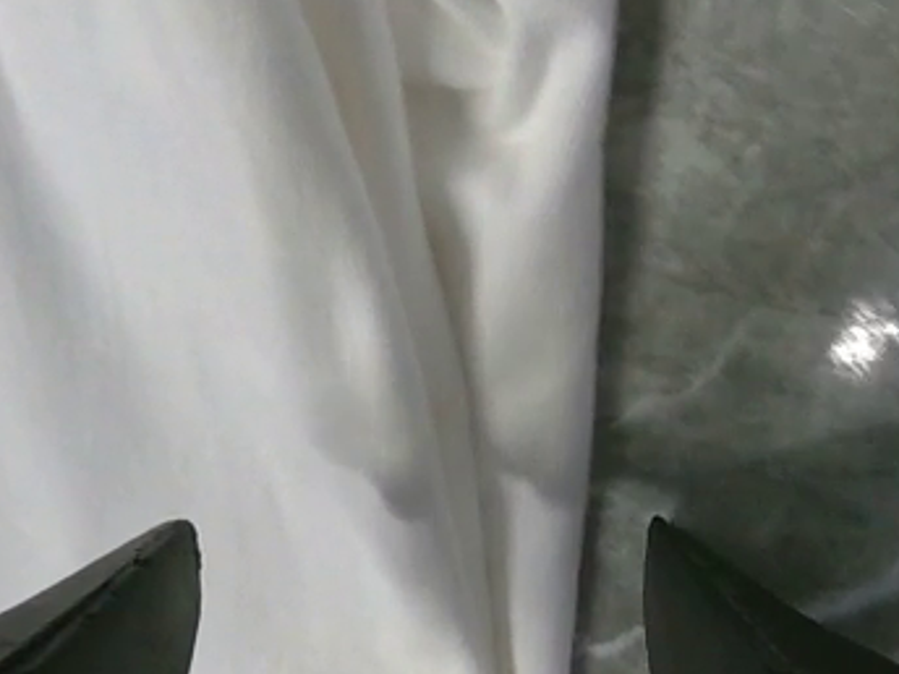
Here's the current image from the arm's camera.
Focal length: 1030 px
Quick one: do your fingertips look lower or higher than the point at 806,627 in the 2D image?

Higher.

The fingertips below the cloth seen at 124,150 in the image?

Yes.

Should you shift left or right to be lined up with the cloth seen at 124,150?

Left.

